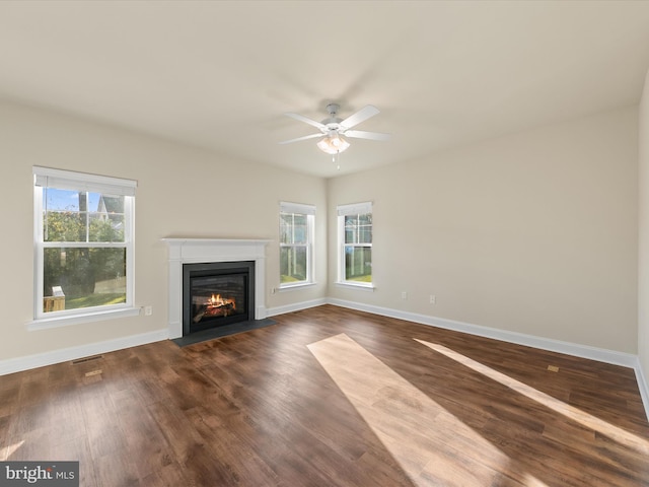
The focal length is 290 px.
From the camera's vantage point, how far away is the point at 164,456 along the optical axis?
5.83 ft

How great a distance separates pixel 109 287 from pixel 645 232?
555cm

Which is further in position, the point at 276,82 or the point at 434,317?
the point at 434,317

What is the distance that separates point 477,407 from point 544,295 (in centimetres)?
205

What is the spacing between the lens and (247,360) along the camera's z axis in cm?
326

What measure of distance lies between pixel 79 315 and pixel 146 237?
1116mm

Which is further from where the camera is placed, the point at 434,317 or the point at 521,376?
the point at 434,317

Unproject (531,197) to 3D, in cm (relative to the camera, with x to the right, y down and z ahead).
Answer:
(259, -58, 364)

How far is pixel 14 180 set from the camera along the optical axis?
2.96m

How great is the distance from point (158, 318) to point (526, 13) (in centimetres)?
475

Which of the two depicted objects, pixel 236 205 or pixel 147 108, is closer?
pixel 147 108

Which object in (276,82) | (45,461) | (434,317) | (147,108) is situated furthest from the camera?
(434,317)

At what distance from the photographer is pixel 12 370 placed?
292 cm

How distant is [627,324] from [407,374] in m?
2.42

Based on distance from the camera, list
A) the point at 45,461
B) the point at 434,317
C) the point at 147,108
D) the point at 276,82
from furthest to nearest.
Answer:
the point at 434,317, the point at 147,108, the point at 276,82, the point at 45,461

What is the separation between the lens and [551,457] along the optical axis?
69.7 inches

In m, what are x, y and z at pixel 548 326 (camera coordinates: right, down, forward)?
(2.71, 1.00, 3.54)

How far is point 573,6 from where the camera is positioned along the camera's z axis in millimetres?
1769

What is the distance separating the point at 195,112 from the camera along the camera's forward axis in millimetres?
3137

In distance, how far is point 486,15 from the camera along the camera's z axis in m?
1.84

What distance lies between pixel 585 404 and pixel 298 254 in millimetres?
4492

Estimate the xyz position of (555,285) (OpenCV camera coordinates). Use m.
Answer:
(2.77, 0.50, 3.50)

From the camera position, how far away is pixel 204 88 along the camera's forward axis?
2.68 m
